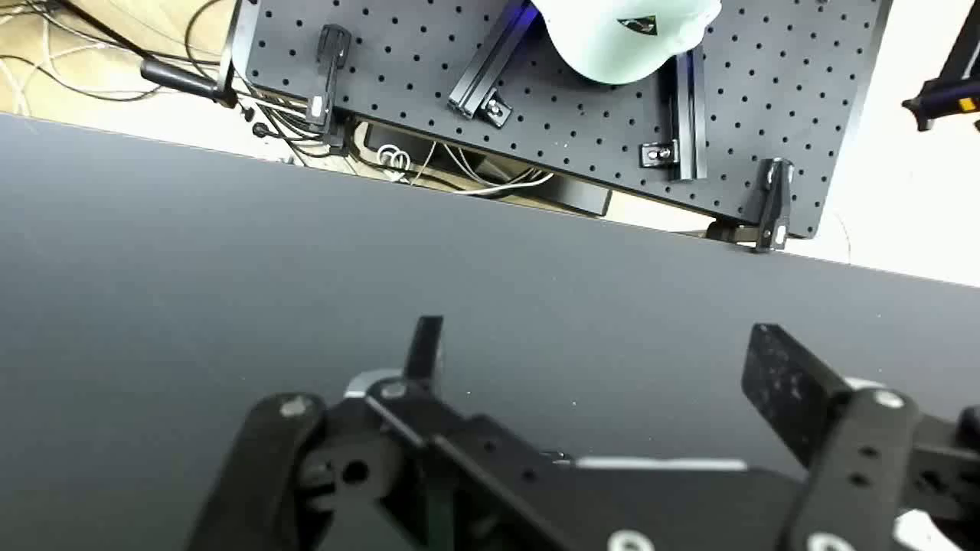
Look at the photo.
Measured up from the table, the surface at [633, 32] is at 4 in.
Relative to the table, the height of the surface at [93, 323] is 0 in.
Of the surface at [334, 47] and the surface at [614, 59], the surface at [614, 59] is higher.
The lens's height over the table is 24 in.
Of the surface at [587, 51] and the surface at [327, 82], the surface at [587, 51] is higher.
